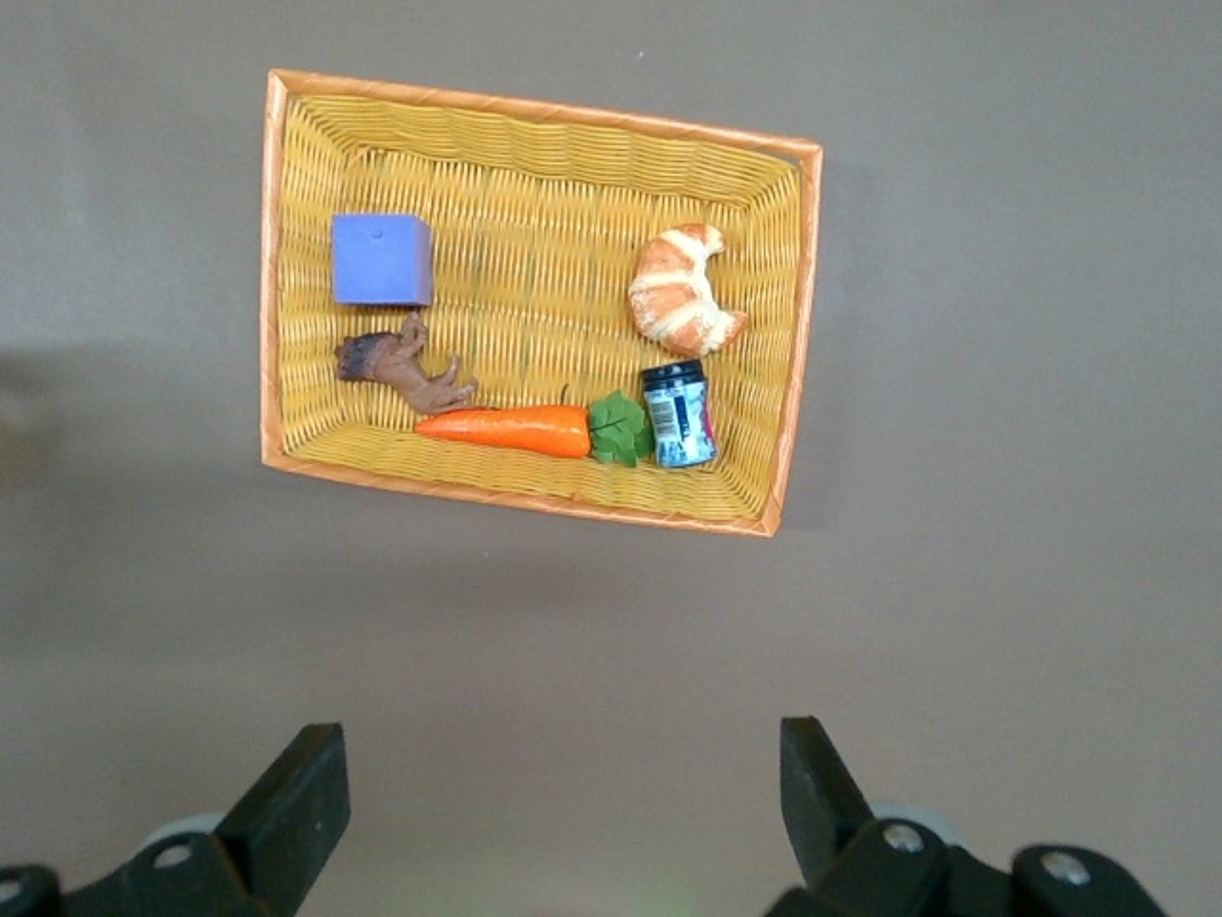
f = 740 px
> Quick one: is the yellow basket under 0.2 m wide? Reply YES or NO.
NO.
